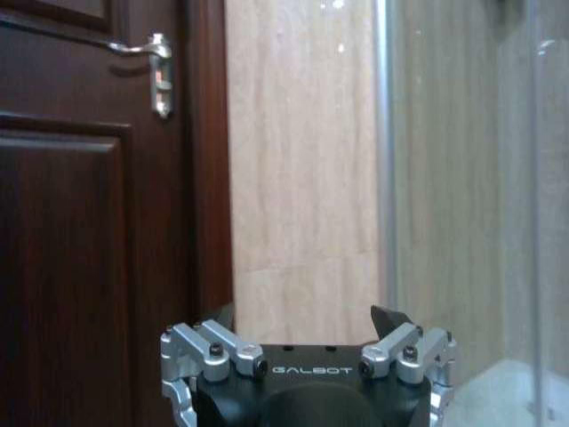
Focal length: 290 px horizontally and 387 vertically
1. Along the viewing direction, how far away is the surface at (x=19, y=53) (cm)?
56.2 cm
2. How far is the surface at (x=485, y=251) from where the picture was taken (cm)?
126.3 cm
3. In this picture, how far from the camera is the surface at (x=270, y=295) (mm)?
723 mm
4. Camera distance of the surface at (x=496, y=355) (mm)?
1293 mm
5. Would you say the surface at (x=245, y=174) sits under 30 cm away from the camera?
no
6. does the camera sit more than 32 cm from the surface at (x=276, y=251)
yes
